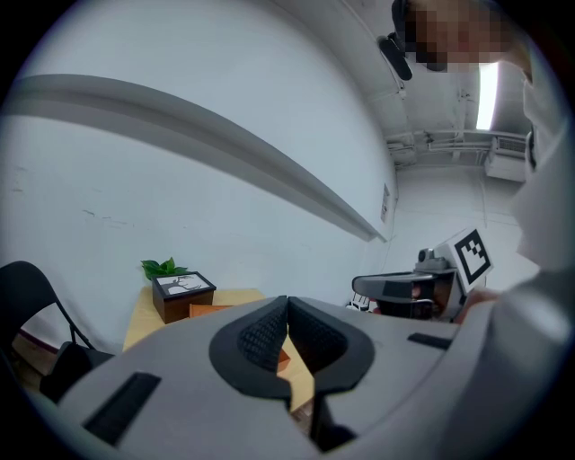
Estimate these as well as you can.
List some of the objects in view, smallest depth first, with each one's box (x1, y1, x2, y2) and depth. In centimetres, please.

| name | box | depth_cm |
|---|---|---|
| orange object | [190, 304, 290, 372] | 35.6 |
| brown wooden box | [189, 302, 234, 318] | 35.6 |

